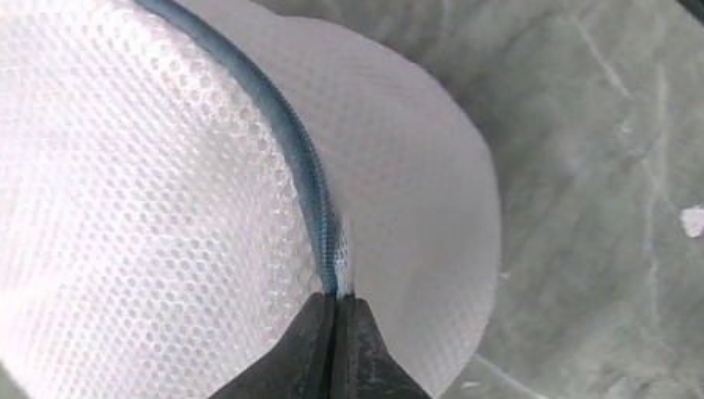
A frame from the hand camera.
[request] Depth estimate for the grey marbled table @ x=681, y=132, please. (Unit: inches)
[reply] 9.2in or so.
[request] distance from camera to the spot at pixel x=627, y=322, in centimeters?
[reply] 24.4cm, roughly.
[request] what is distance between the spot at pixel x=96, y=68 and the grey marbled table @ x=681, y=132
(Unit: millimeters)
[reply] About 190mm.
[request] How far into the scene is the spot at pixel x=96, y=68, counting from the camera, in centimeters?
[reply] Roughly 16.2cm from the viewpoint.
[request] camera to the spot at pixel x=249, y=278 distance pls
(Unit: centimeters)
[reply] Its depth is about 16.0cm.
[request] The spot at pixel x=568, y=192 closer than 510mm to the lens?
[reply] Yes
